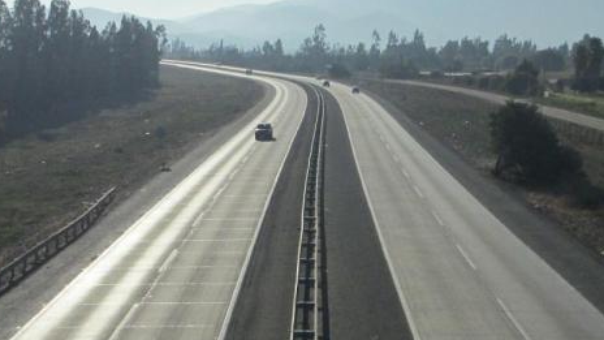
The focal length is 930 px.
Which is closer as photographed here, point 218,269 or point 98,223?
point 218,269

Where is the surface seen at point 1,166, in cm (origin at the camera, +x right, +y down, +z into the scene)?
(-2036, -27, 6331)

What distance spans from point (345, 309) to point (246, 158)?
3900 centimetres

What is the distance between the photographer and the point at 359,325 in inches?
938

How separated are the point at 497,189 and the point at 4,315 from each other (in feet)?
99.5

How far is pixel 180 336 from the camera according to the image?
22.8 m

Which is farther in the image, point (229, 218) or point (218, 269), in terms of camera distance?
point (229, 218)

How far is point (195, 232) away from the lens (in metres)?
36.9

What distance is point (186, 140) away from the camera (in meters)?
78.8

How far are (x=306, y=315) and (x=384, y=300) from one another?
2.93m

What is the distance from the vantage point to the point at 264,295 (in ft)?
88.1

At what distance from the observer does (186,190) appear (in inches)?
1930

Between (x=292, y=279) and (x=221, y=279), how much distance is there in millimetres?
2176

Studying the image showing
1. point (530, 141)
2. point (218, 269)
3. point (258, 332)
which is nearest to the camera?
point (258, 332)

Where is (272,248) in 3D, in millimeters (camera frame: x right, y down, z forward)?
(-1048, 2790, 33500)

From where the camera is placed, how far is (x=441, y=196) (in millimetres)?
46380

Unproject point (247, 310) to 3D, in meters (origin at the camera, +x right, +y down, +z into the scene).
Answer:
(-1.45, 3.78, 25.23)

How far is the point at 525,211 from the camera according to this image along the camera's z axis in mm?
42226

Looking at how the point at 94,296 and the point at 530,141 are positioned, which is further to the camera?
the point at 530,141

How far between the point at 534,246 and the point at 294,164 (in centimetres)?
2656

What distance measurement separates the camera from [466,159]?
62.8m

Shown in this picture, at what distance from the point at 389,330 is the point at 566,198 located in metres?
25.6

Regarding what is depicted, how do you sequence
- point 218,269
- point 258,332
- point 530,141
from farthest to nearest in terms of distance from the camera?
point 530,141 → point 218,269 → point 258,332
